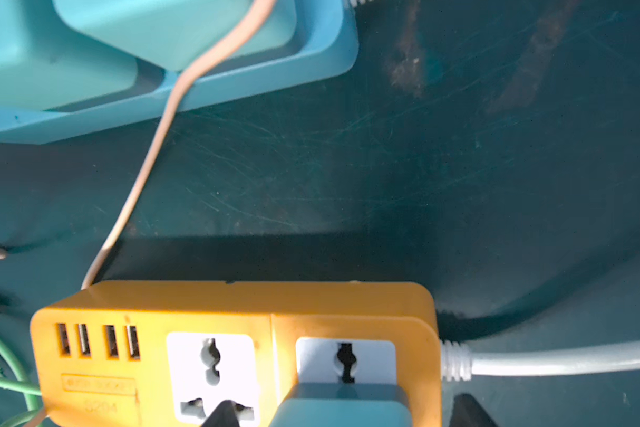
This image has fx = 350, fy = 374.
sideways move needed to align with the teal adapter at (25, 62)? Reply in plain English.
Estimate: 0.071 m to the left.
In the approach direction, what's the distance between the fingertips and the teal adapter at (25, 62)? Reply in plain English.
I'd say 0.023 m.
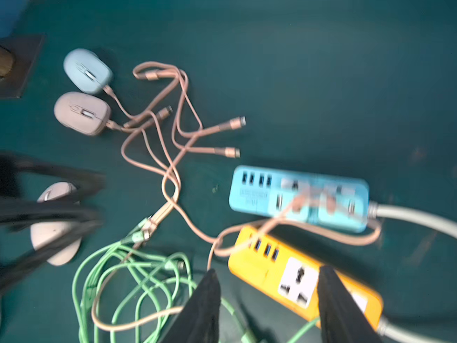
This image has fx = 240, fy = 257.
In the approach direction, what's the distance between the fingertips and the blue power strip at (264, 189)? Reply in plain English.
I'd say 0.180 m.
